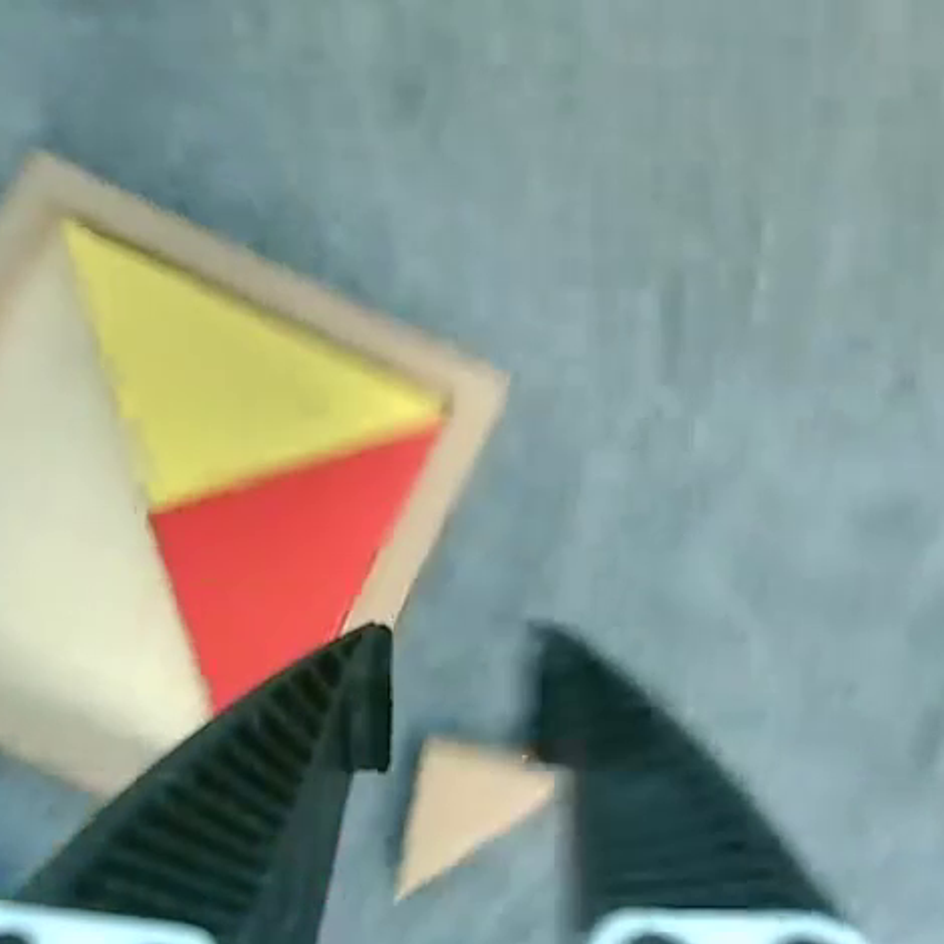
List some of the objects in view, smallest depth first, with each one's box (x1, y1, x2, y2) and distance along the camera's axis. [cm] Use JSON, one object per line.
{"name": "yellow triangle block", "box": [396, 739, 556, 898], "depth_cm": 19.4}
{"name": "red triangle block", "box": [151, 426, 440, 711], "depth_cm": 19.7}
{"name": "yellow triangle block", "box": [64, 223, 442, 508], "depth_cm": 20.3}

